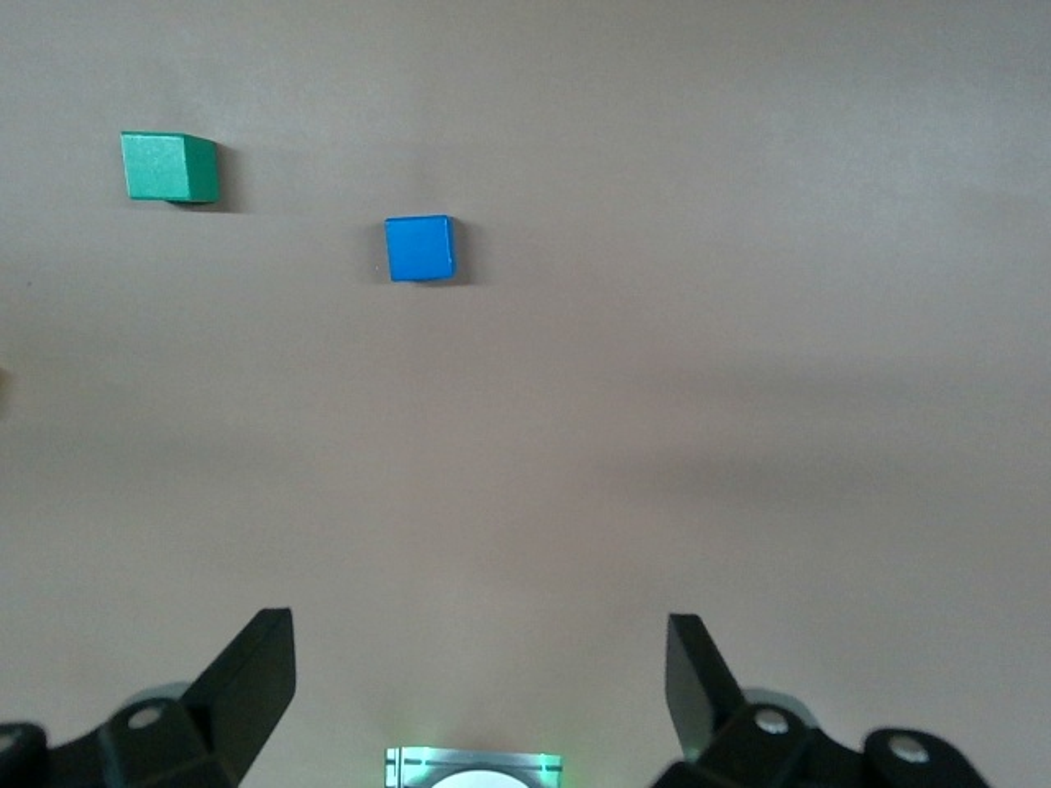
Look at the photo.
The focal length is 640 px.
Operator: How wide does the hand have to open to take the blue block at pixel (421, 253)? Roughly is fine.
Robot: 54 millimetres
Operator: Please compute the straight-line distance between the blue block at pixel (421, 253) and the green cube at pixel (169, 164). Roughly is fine.
Robot: 202 millimetres
